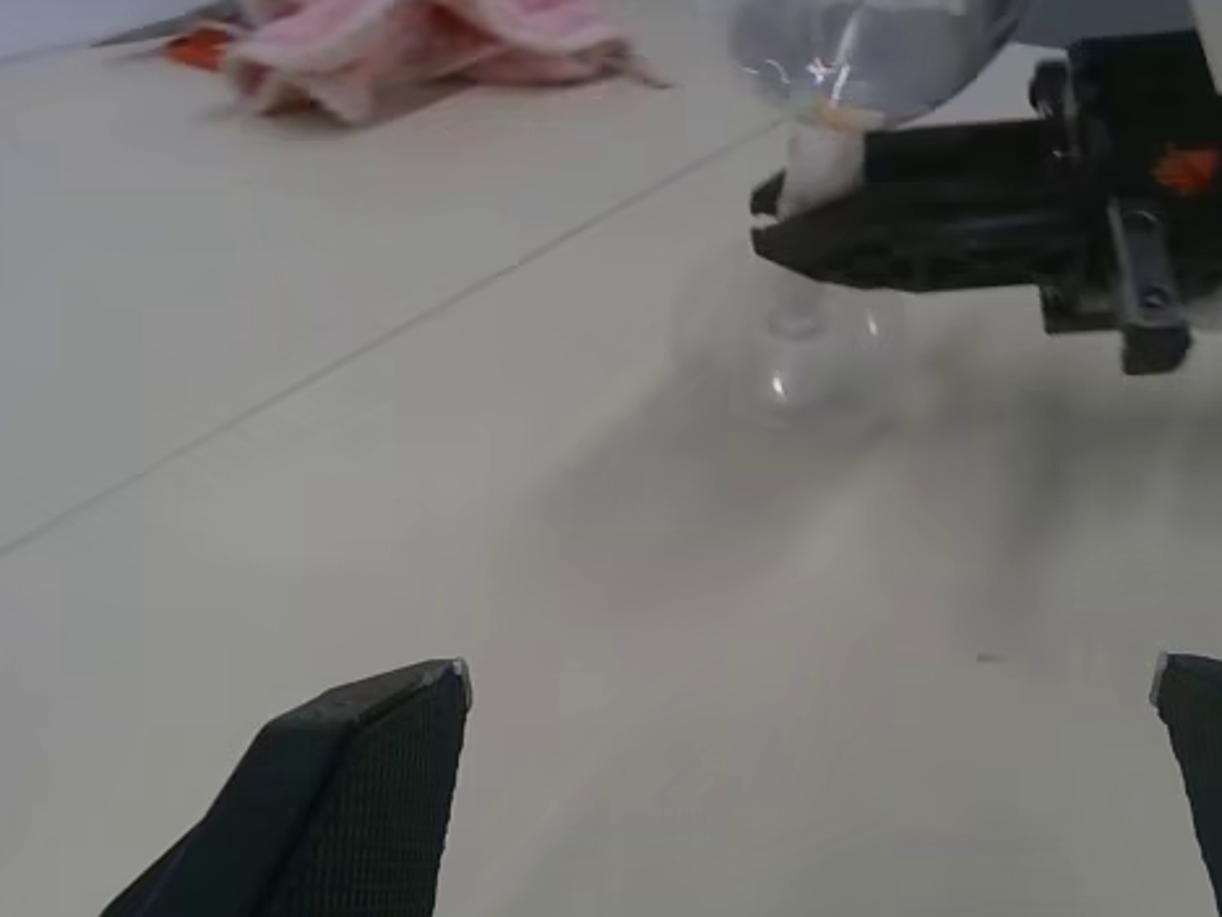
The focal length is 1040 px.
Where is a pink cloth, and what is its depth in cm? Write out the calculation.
Position in the image: (342, 37)
Endpoints: (230, 48), (629, 48)
Size in the image = 629 - 230 = 399 px
Real size ≈ 21.9 cm
Depth = focal length · real size / size in the image = 1040 · 21.9 / 399 = 57.1 cm
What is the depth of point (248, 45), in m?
0.523
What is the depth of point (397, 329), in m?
0.381
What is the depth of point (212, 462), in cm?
31.4
